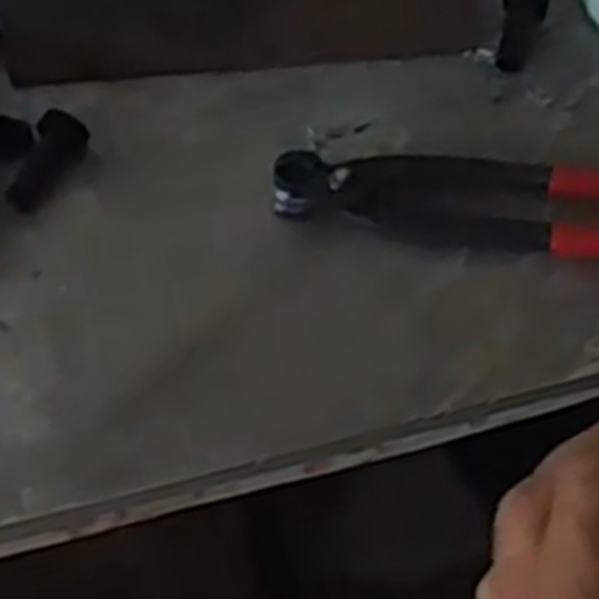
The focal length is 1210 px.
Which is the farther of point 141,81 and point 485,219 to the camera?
point 141,81

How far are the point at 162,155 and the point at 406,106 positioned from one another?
0.317 ft

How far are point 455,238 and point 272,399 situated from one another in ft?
0.294

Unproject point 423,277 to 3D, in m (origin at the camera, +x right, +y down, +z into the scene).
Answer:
(0.044, -0.008, 0.427)

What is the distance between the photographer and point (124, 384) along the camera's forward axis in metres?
0.414

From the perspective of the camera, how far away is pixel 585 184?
17.51 inches

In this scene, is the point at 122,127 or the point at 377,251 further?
the point at 122,127

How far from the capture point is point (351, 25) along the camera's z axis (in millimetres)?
499

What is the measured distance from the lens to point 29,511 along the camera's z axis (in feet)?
1.279

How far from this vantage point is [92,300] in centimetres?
43.4

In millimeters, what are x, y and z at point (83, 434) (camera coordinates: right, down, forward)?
(-71, 44, 404)

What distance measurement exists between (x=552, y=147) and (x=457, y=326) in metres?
0.093

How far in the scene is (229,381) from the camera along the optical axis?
0.411 metres

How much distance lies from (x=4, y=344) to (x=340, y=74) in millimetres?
174

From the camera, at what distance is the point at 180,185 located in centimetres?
46.4

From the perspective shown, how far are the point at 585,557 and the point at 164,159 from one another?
0.956 ft

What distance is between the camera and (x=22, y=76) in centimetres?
50.1

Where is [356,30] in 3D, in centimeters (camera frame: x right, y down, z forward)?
(2.4, -10.8, 49.9)

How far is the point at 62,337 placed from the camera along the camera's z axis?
428 mm

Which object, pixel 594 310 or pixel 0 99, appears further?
pixel 0 99

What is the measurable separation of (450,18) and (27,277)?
0.196 m
